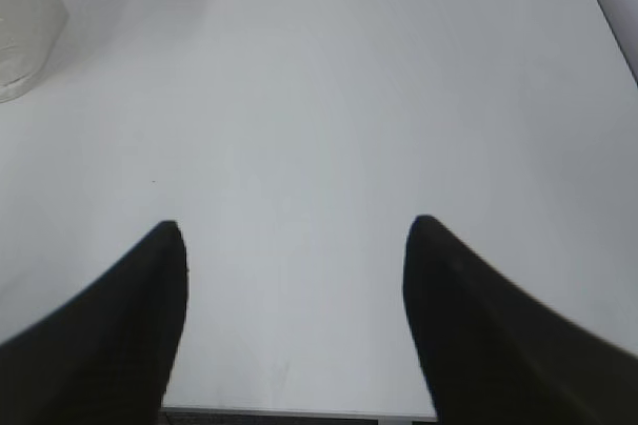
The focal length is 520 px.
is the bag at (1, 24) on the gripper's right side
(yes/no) no
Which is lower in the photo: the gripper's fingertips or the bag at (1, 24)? the gripper's fingertips
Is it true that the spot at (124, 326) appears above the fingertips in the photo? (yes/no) no
